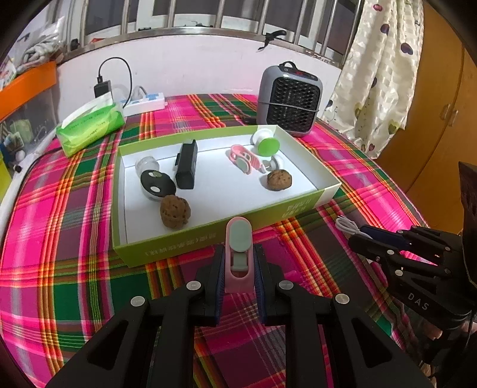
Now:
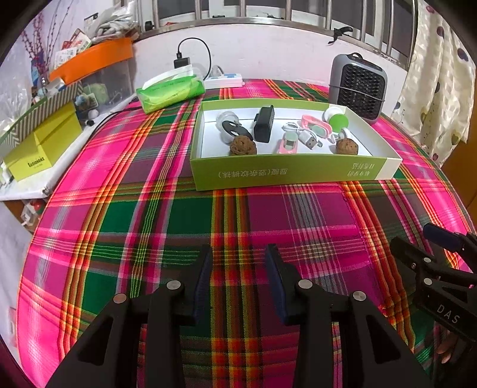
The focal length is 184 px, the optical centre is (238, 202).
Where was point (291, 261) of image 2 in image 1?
[237, 326]
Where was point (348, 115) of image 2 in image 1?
[279, 135]
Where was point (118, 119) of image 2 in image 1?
[42, 166]
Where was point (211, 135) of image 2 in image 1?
[132, 187]
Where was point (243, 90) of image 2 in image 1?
[165, 113]
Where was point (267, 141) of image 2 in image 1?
[191, 187]
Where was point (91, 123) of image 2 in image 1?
[19, 169]
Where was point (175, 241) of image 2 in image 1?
hidden
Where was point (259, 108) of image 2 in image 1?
[181, 144]
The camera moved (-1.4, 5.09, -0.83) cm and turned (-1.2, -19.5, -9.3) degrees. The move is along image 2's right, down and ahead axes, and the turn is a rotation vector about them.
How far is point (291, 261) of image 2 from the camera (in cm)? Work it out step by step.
Same point in image 1: (237, 326)
Lens distortion: too large to triangulate
Depth by eye ~ 12.3 cm
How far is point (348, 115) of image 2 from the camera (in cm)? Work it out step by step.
Same point in image 1: (279, 135)
Lens distortion: too large to triangulate
Depth by eye ~ 24.0 cm
